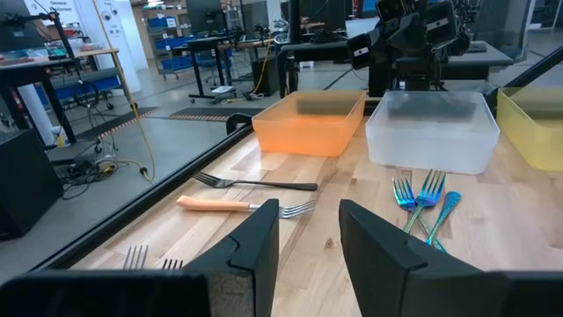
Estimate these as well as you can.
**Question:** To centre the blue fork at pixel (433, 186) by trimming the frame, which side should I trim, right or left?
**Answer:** Left

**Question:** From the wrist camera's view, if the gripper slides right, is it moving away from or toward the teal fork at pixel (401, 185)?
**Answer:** Toward

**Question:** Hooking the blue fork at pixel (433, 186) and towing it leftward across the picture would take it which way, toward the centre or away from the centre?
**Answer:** Toward the centre

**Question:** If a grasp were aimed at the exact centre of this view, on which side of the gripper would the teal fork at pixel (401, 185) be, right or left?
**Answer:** Right

